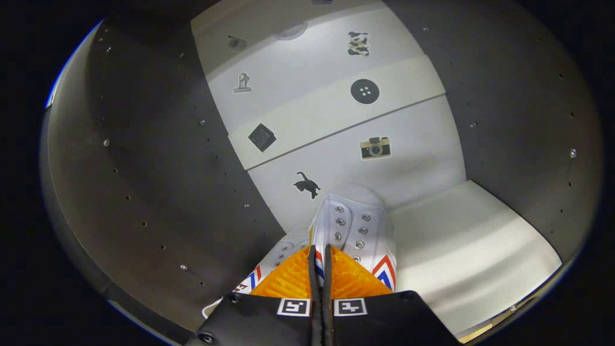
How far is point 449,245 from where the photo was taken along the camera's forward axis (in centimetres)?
15.4

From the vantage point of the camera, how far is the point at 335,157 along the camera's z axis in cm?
26.7

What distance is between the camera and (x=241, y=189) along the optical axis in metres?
0.272

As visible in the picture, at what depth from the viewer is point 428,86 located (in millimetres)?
207

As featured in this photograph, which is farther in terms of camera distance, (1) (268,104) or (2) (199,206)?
(1) (268,104)

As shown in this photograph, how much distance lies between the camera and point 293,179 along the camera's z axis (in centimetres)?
28.9

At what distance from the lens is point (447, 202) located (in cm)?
21.4

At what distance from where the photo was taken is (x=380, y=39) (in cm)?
20.1

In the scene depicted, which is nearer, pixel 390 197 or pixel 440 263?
pixel 440 263

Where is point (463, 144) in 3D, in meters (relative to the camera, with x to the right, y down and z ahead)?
(0.226, -0.047, 0.212)

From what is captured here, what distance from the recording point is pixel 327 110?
0.251 metres

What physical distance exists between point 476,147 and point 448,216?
113mm

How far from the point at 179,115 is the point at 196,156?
0.229 ft

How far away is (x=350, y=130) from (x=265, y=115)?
0.126m

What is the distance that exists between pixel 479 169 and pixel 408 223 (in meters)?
0.136

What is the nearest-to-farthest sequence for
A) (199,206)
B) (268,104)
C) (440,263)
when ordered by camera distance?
1. (440,263)
2. (199,206)
3. (268,104)

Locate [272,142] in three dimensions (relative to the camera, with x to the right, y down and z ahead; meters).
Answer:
(-0.052, -0.051, 0.280)

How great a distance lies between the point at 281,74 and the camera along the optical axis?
0.821ft

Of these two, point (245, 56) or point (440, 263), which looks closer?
point (440, 263)

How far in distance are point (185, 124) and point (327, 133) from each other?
197 mm

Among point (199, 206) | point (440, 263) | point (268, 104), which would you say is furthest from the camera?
point (268, 104)

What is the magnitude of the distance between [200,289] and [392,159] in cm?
29.8

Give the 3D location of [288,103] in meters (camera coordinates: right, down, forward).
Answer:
(-0.029, -0.113, 0.260)
